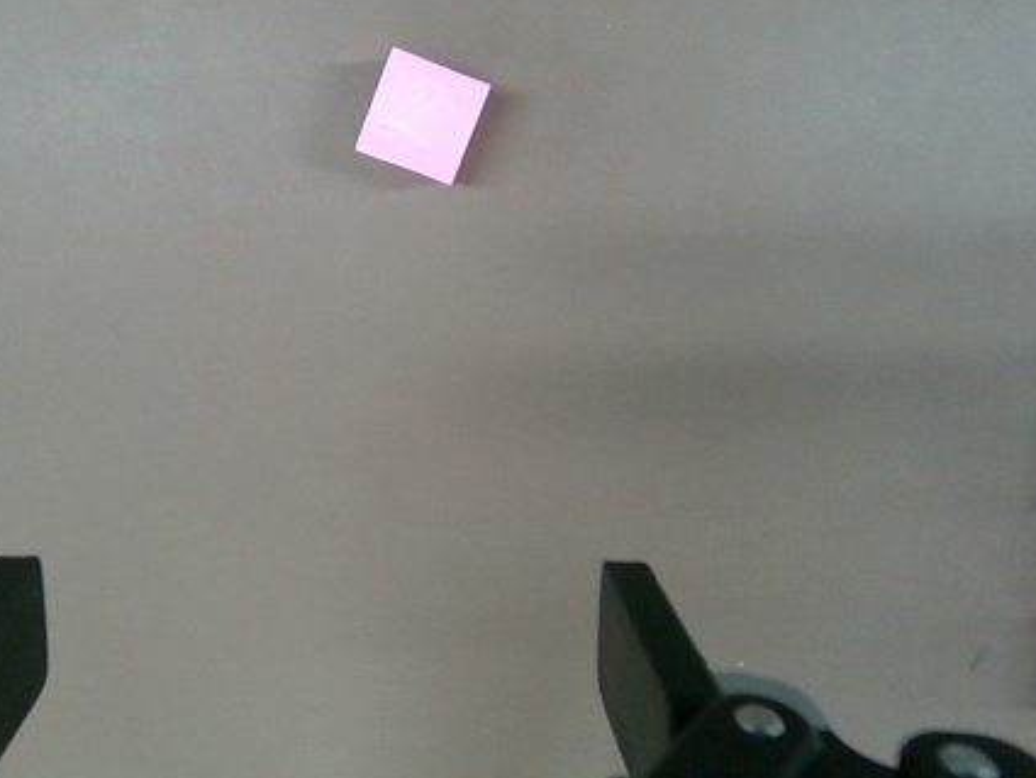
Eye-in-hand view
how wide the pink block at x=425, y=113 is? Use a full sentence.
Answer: To grasp the pink block at x=425, y=113, the gripper must open about 6.0 cm.
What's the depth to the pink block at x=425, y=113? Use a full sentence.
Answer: The picture puts the pink block at x=425, y=113 at a depth of 54.4 cm.
